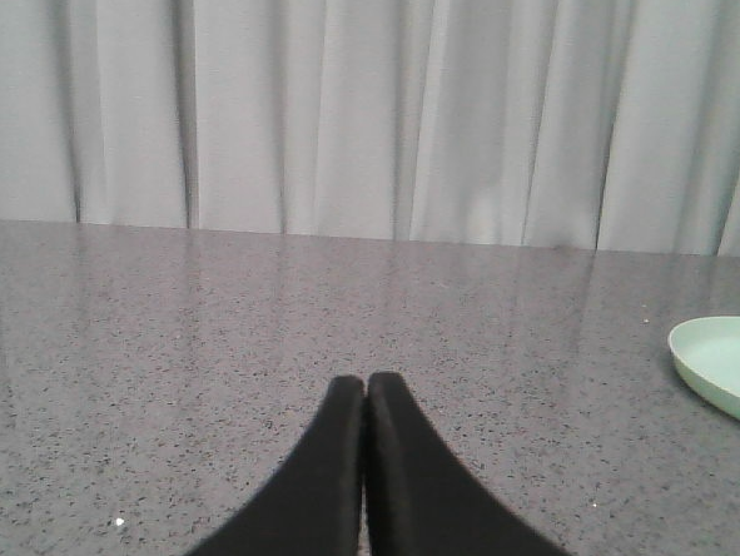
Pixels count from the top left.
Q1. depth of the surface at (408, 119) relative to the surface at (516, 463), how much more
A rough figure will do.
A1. 0.40 m

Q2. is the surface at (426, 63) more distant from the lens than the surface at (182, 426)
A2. Yep

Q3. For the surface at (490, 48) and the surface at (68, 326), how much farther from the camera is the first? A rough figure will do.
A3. 0.24 m

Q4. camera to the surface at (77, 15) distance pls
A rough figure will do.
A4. 0.69 m

